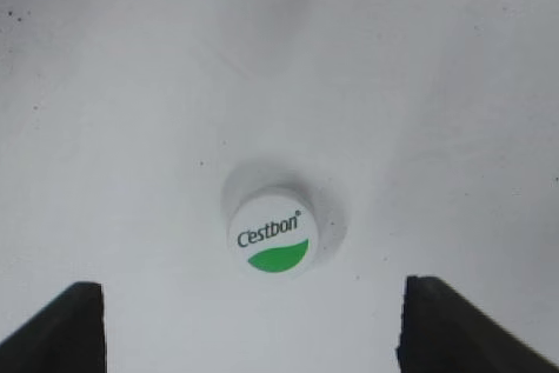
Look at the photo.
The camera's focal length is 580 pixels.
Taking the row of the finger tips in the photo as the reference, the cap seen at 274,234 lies above it.
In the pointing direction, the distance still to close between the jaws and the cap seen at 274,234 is 0.058 meters.
